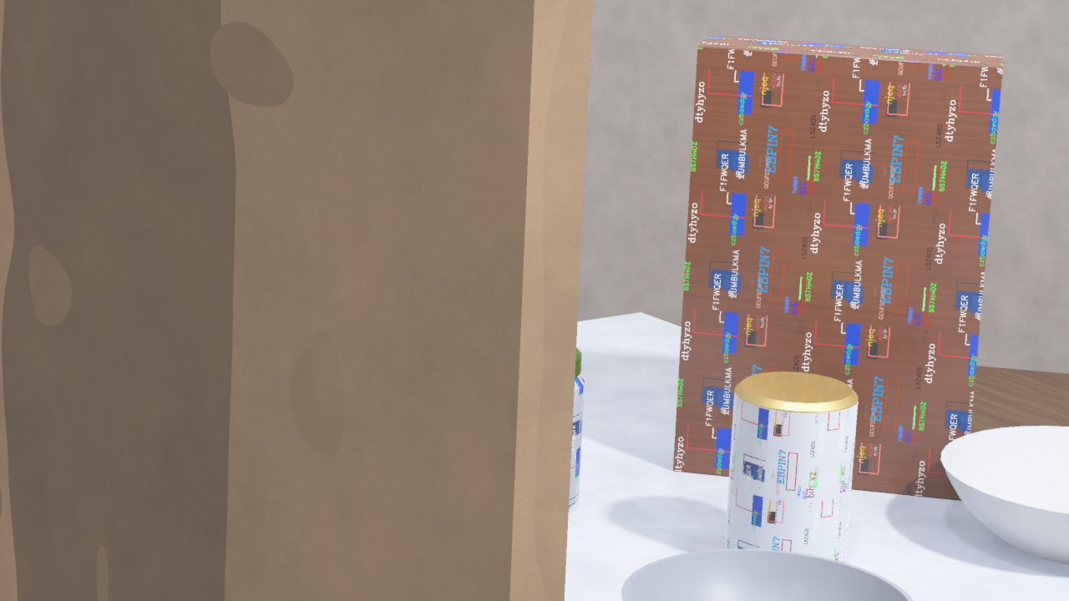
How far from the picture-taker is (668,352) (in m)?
1.927

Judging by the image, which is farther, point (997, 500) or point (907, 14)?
point (907, 14)

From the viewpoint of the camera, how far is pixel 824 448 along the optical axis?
1.428 m

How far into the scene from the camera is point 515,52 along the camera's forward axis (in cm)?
66.9

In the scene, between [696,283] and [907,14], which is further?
[907,14]

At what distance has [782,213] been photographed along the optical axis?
158.0cm

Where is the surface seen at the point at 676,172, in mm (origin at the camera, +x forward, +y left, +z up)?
(4380, -256, 232)

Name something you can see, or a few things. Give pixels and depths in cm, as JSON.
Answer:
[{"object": "can", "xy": [791, 464], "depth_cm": 142.7}]

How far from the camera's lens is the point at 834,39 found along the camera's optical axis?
14.018 feet

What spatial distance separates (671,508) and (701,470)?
0.250ft

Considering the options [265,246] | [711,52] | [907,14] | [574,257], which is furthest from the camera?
[907,14]

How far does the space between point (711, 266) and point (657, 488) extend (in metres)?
0.151

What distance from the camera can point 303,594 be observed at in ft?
2.629

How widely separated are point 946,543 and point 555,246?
891 millimetres

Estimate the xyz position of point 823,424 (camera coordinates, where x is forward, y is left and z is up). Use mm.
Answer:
(1423, -170, -73)

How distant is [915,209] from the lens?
5.123 feet

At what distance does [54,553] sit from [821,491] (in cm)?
59.4

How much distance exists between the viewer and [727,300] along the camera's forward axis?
160.1 cm
